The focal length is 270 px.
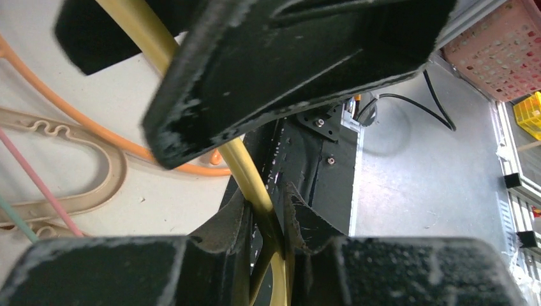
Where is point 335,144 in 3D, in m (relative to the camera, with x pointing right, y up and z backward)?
(0.088, 0.014, -0.381)

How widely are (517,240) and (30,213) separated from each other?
0.725 meters

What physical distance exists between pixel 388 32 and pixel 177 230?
23.8cm

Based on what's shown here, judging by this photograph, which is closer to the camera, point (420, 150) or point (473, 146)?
point (420, 150)

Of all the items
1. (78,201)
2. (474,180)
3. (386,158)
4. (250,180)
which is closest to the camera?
(250,180)

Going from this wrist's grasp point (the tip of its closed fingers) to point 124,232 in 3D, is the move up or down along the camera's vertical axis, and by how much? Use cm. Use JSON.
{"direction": "down", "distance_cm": 5.0}

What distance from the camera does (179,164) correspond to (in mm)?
61

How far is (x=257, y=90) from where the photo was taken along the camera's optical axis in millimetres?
62

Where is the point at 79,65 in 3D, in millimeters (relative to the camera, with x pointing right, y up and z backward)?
(-56, 26, -79)

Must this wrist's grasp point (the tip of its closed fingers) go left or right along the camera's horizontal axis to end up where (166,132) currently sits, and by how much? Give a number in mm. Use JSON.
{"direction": "left", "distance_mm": 19}

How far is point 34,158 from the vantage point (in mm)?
224

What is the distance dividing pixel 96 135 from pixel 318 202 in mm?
245

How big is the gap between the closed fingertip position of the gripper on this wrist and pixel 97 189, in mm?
168

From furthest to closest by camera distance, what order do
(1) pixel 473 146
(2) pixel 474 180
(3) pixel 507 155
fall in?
1. (3) pixel 507 155
2. (1) pixel 473 146
3. (2) pixel 474 180

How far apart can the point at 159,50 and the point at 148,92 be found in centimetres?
24.7

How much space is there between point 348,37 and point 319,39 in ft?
0.044

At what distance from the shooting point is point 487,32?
565 millimetres

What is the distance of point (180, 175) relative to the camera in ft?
0.898

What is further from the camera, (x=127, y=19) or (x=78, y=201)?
(x=78, y=201)

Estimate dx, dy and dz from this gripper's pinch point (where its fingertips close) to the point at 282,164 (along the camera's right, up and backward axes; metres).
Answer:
(0.015, 0.005, -0.182)

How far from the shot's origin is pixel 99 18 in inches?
3.00

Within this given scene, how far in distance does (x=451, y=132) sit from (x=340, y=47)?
58.4 centimetres

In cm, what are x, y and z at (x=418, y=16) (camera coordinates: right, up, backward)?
(3.9, 3.7, -7.2)

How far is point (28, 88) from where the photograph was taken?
24.2 cm

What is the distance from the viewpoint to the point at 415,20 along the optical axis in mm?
74

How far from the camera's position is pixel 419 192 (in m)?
0.432
